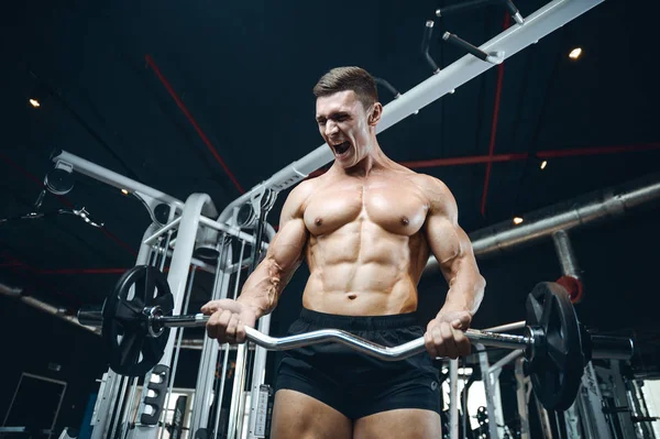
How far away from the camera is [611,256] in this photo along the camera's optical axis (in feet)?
18.4

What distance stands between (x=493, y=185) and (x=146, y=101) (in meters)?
4.17

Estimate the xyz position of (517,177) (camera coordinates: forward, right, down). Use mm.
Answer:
(5195, 2318, -517)

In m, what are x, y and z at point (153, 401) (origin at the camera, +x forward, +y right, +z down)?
(2.61, -1.10, 1.13)

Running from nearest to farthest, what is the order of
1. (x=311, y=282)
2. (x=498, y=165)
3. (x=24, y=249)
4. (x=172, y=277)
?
(x=311, y=282), (x=172, y=277), (x=498, y=165), (x=24, y=249)

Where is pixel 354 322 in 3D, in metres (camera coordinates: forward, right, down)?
(1.36, 0.08, 0.34)

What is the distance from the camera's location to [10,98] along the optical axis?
4.46m

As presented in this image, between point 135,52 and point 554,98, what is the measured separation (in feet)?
13.1

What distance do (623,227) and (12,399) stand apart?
11445mm

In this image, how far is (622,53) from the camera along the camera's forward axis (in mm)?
3576

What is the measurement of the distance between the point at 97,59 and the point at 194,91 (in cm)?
89

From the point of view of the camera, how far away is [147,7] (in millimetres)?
3451

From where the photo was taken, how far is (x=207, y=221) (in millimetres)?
3562

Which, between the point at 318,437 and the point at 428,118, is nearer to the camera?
the point at 318,437

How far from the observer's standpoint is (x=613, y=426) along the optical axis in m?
4.86

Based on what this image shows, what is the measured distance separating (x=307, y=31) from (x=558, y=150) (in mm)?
3130

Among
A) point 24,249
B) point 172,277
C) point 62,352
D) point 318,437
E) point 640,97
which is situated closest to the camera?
point 318,437

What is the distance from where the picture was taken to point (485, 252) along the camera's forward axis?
532 centimetres

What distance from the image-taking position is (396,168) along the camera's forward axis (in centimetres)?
179

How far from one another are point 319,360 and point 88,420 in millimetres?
9102

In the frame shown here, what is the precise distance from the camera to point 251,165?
17.4 ft

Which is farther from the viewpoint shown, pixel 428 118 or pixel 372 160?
pixel 428 118

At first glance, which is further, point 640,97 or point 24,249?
point 24,249
